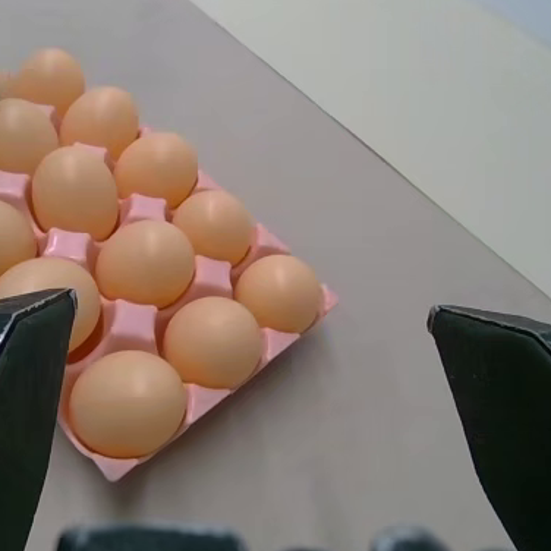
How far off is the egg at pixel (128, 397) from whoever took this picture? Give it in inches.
about 8.0 in
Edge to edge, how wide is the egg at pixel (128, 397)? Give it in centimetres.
about 4.0 cm
